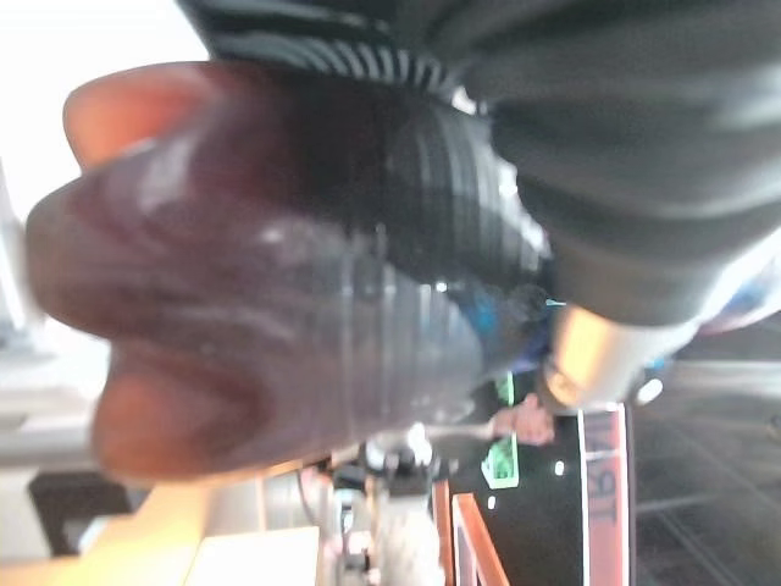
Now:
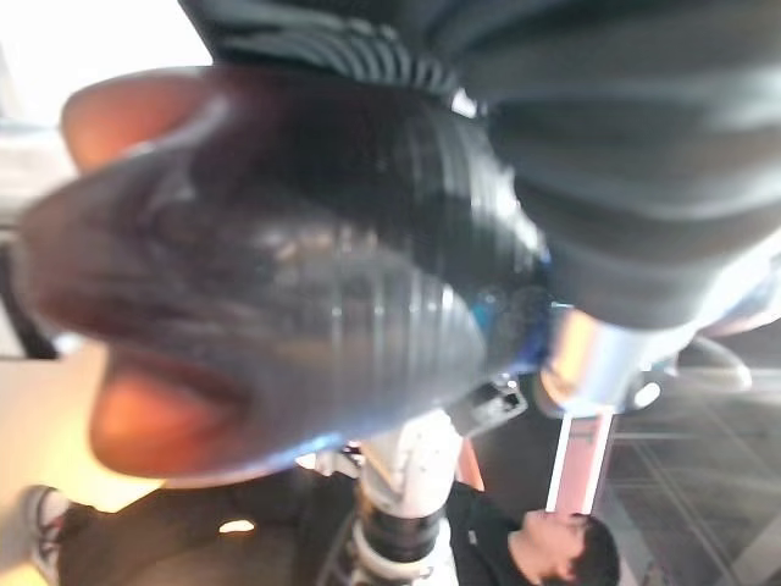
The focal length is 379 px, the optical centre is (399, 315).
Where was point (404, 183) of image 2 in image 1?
moved
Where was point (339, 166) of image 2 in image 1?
moved
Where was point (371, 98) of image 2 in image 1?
moved
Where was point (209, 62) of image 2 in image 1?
on the gripper
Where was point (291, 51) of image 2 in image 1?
on the gripper
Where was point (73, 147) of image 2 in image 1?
on the gripper
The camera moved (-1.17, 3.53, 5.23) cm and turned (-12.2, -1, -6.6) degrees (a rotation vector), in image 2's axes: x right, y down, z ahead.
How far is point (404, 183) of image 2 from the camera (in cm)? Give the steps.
Match in image 1: it moved, so can't triangulate
Estimated depth ~ 7.2 cm
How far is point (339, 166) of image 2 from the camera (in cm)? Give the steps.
Match in image 1: it moved, so can't triangulate
Estimated depth ~ 6.8 cm
